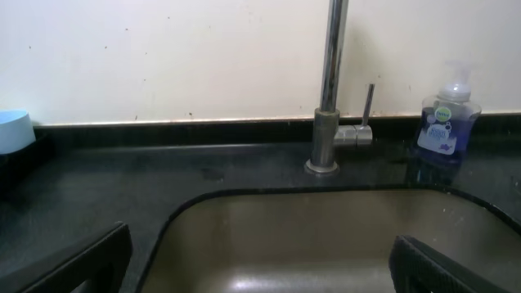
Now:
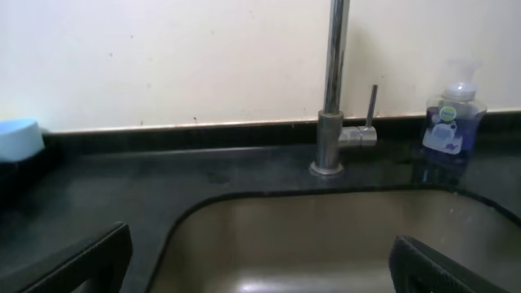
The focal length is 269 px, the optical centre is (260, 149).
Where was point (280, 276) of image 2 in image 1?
[274, 273]
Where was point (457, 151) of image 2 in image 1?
[451, 152]
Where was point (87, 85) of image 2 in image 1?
[80, 78]
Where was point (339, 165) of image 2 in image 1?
[334, 164]
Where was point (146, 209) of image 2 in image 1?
[140, 204]
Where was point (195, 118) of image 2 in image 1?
[190, 114]
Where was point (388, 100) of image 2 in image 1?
[385, 99]
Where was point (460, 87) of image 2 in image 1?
[455, 89]
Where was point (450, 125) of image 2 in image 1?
[445, 126]
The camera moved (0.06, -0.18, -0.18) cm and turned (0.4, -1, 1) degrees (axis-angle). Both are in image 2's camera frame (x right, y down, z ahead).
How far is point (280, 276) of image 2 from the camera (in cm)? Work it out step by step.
In image 1: (274, 273)
Lens distortion: small
Corrected for the turn = (274, 273) rotated by (-0.4, 1, -1) degrees = (281, 275)
Parallax in x = 281 - 280 = 1 px, too small to triangulate
Estimated depth ~ 42.7 cm
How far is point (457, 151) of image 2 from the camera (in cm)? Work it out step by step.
In image 1: (451, 152)
Lens distortion: small
Corrected for the turn = (451, 152) rotated by (-0.4, 1, -1) degrees = (458, 151)
Parallax in x = 458 - 457 = 1 px, too small to triangulate
Estimated depth ~ 41.4 cm
